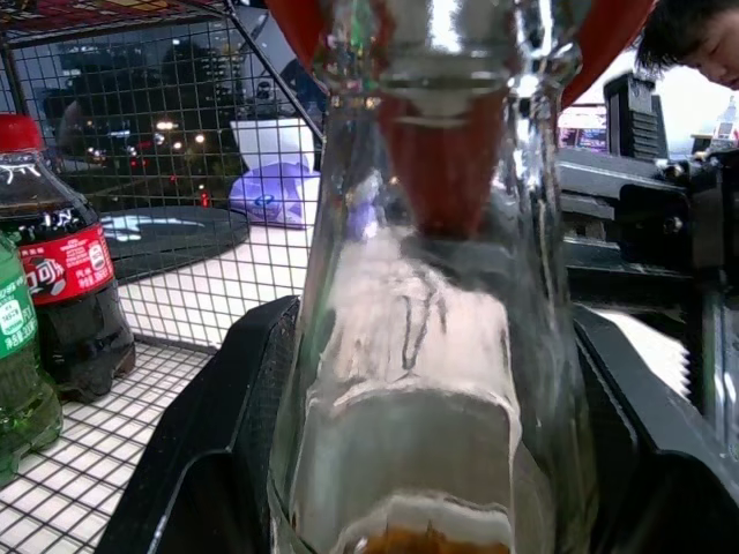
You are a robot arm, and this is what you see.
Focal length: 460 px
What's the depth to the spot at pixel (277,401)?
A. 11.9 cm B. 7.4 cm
B

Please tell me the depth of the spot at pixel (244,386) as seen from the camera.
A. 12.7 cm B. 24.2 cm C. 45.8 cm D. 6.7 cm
D

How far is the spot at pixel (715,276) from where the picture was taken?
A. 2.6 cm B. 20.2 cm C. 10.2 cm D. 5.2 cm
C

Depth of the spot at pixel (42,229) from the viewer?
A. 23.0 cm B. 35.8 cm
A

